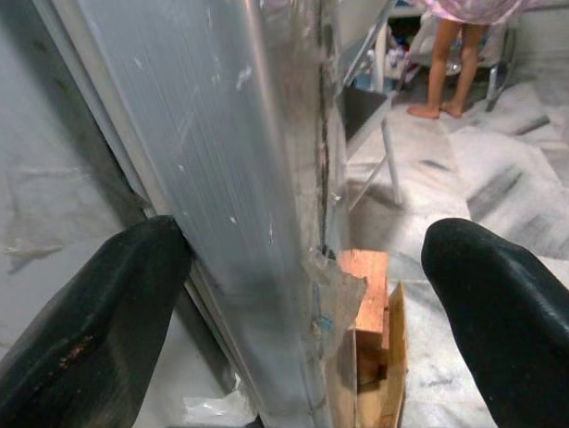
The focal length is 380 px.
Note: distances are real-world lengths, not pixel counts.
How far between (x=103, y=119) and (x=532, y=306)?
0.086m

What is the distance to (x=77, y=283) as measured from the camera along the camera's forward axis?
67mm

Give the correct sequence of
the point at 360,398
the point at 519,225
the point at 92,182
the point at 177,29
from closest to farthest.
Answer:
1. the point at 177,29
2. the point at 92,182
3. the point at 360,398
4. the point at 519,225

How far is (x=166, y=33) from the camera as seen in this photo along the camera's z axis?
63mm

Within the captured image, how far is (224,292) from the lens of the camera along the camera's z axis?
10.2cm

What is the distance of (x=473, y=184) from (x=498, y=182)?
0.082 metres

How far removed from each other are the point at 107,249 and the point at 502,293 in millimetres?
76

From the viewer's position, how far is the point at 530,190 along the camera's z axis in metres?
1.175

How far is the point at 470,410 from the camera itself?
0.755m

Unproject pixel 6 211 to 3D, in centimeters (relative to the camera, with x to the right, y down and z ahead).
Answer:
(-6.5, -0.1, 8.8)

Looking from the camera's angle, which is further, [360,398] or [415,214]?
[415,214]

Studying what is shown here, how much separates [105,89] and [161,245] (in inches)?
1.29

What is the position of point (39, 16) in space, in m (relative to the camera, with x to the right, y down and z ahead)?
(-0.043, -0.035, 0.066)

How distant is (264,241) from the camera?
8.7 cm

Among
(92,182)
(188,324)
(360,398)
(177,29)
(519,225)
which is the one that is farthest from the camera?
(519,225)

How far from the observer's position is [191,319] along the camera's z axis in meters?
0.116

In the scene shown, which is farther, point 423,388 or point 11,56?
point 423,388

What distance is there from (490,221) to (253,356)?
1151 millimetres

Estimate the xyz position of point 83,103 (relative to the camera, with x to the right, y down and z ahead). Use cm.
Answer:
(-3.9, -2.1, 7.3)

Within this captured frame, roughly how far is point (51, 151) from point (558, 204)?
1.354m

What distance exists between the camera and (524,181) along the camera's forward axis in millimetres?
1211

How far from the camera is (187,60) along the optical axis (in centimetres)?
6.5
